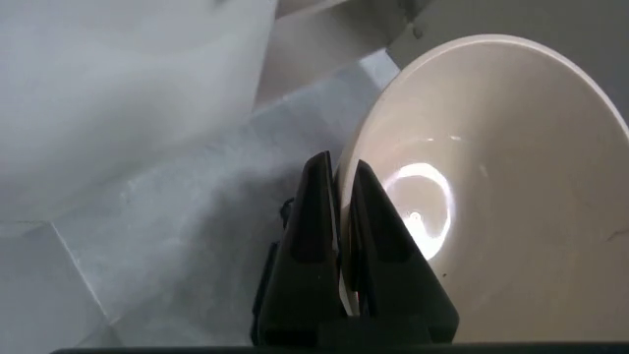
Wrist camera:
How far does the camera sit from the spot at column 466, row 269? 16.5 centimeters
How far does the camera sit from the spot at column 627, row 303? 12.9 centimeters
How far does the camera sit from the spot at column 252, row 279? 69.6 centimeters
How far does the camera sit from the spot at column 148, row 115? 34.2 centimeters
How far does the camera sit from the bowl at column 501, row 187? 16.8 centimeters
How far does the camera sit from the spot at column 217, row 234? 68.6 centimeters
